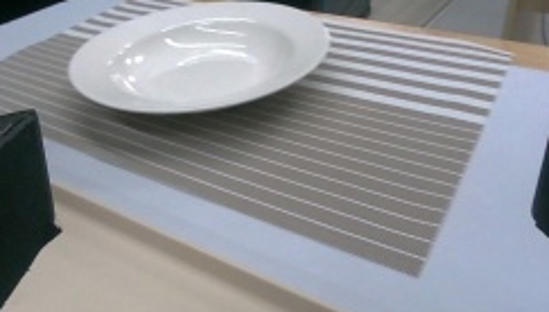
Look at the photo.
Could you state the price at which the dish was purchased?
The purchase price of the dish cannot be determined from the photo.
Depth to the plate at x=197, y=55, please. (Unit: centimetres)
I'd say 45.2 centimetres.
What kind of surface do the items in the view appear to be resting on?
The items appear to be resting on a flat, pale, table-like surface.
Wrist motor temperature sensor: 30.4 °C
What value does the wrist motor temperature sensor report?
The wrist motor temperature sensor reports 30.4 °C.
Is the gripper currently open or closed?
The gripper appears to be open, as its dark fingers are widely separated at the left and right edges of the view.
